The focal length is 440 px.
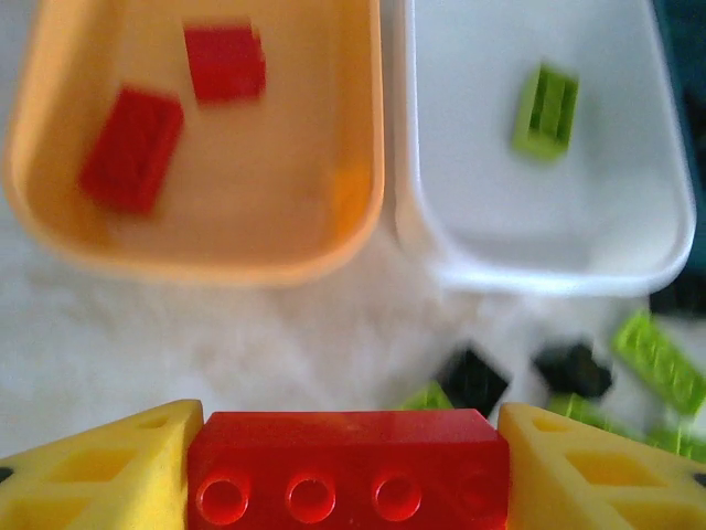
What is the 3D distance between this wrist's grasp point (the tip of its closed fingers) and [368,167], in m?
0.147

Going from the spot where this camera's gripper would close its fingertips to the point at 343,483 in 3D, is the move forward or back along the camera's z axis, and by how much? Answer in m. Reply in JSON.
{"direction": "back", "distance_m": 0.021}

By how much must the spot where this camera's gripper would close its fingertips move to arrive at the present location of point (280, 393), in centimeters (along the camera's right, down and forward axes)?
(-3.6, 3.3, 14.1)

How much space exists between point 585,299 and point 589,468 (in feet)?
0.814

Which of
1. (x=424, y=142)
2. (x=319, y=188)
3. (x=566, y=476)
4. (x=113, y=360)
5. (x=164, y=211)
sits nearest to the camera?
(x=566, y=476)

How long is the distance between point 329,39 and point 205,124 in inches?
4.16

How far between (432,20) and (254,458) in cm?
33.4

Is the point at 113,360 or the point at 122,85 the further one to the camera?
the point at 122,85

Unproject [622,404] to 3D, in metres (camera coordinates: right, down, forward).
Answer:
(0.173, 0.085, 0.268)

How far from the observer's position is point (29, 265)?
0.750 feet

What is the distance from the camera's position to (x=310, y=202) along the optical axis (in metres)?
0.263

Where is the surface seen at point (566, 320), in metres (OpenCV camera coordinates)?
(0.142, 0.033, 0.277)

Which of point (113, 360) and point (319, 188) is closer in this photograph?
point (113, 360)

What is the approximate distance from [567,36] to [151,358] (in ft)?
1.191

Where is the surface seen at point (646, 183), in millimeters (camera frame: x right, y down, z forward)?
(181, -51, 258)

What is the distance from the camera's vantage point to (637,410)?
26.9cm

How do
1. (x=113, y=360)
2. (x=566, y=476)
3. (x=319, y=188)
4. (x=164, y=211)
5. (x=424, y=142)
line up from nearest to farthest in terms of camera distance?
(x=566, y=476), (x=113, y=360), (x=164, y=211), (x=319, y=188), (x=424, y=142)

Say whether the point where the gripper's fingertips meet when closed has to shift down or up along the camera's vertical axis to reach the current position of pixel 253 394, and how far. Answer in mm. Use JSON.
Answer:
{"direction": "down", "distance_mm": 33}

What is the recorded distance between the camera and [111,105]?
25.4 centimetres

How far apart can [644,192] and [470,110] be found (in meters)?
0.121

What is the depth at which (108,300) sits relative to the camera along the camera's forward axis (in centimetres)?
23.1

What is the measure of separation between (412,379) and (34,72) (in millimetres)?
239

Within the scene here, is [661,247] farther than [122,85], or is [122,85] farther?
[122,85]

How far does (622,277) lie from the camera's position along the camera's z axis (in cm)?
21.6

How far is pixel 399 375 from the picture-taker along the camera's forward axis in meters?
0.248

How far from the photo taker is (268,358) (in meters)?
0.238

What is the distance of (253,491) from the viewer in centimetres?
7.2
